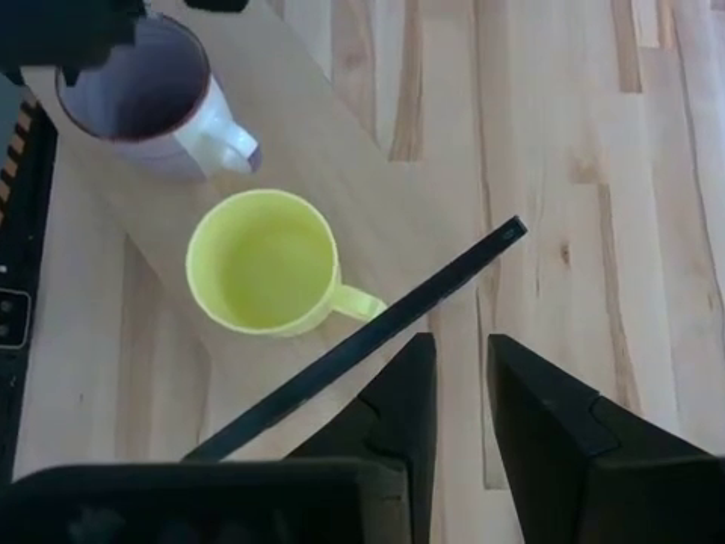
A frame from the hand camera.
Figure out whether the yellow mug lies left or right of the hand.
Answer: left
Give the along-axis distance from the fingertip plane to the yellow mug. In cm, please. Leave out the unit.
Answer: 23.9
